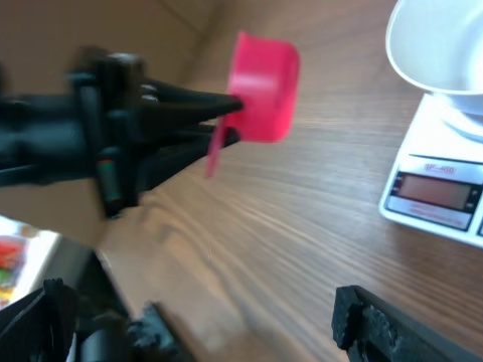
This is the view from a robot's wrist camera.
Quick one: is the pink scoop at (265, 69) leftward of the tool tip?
No
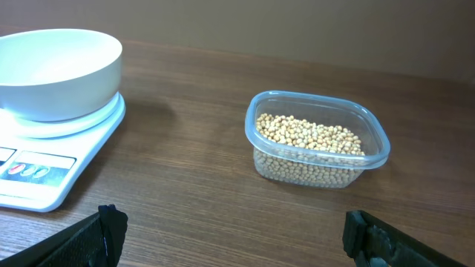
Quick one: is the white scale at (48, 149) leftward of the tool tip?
Yes
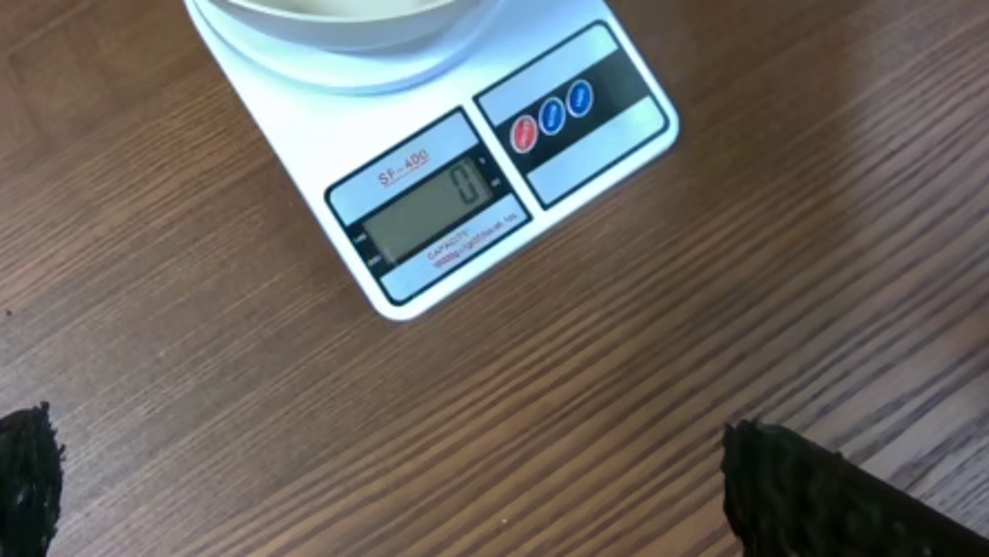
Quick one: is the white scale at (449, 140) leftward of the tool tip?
No
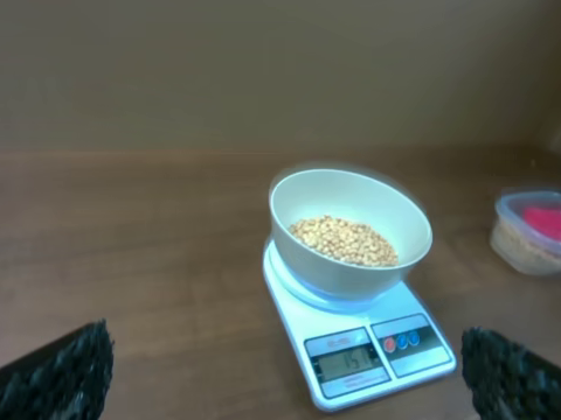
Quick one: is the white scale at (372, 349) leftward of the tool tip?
No
